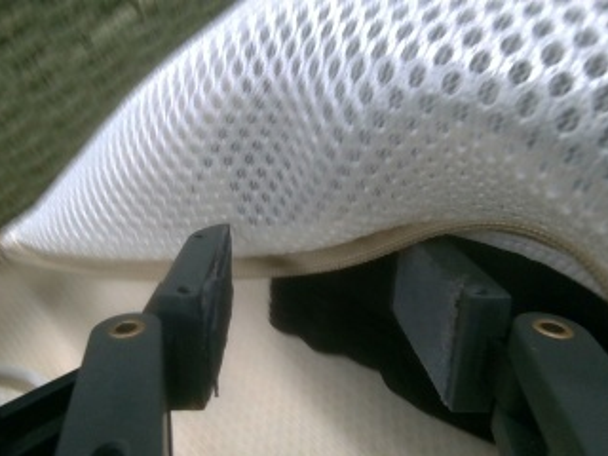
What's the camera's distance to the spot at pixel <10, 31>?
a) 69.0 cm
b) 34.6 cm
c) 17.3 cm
c) 17.3 cm
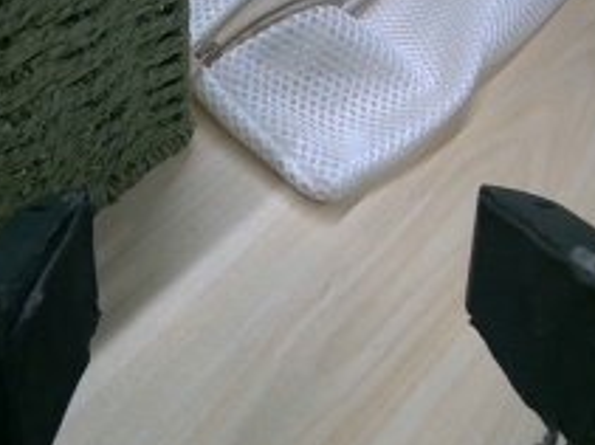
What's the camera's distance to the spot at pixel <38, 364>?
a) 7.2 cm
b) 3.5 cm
a) 7.2 cm
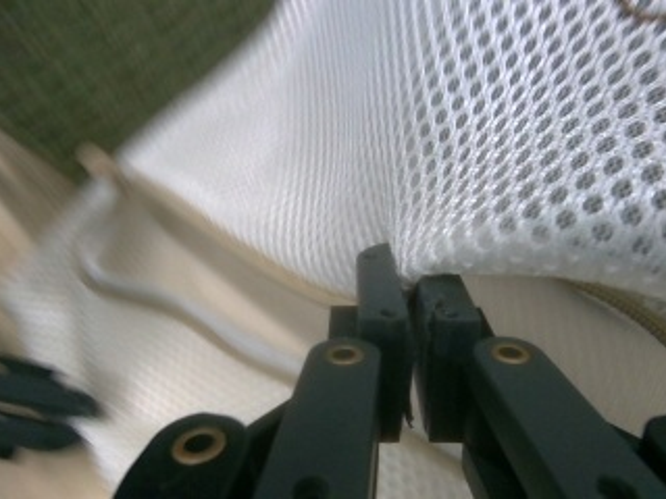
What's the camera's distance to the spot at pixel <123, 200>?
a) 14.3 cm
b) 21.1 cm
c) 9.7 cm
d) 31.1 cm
b) 21.1 cm
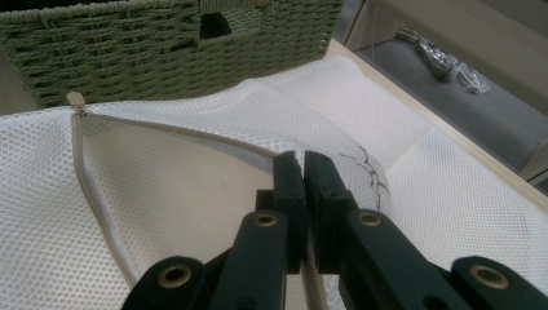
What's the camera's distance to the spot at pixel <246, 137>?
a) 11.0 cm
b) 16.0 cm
b) 16.0 cm
